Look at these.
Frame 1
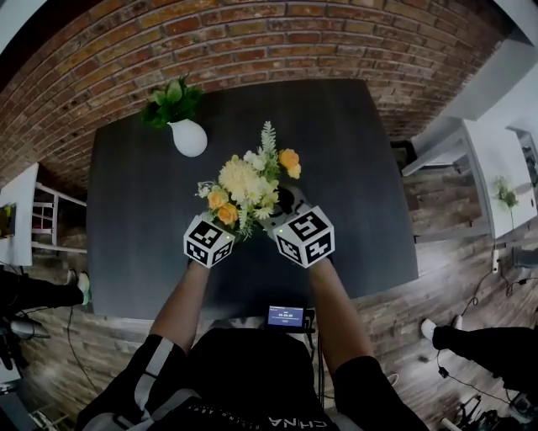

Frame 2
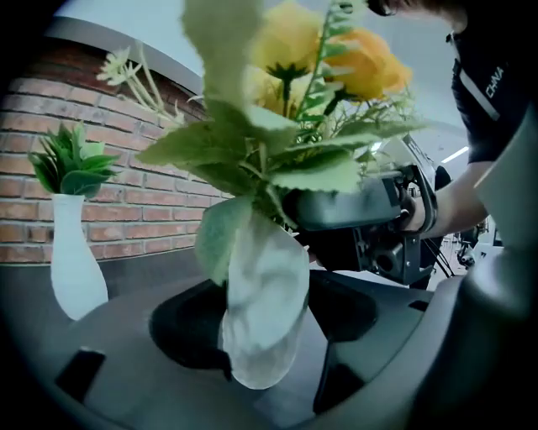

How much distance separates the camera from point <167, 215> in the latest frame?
about 41.9 cm
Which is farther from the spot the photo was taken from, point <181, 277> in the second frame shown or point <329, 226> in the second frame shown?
point <181, 277> in the second frame shown
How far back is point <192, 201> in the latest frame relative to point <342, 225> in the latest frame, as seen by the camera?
about 43.9 cm
